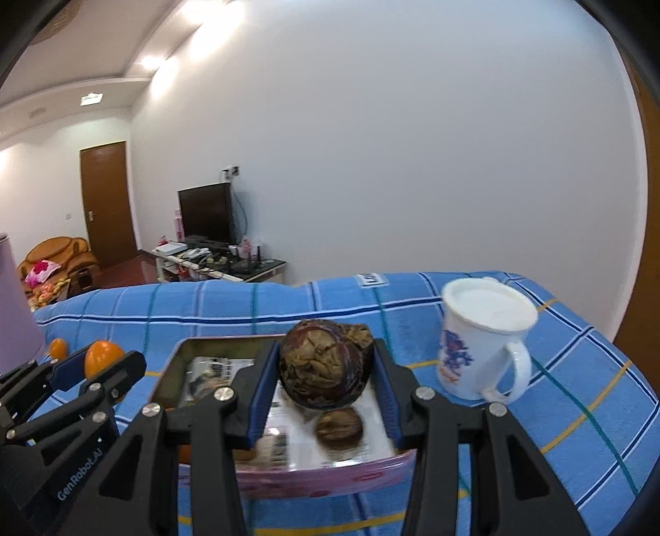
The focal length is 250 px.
in camera coordinates (x right, y down, z forward), what is the position of the white mug? use cm. (14.0, 2.9, 17.7)
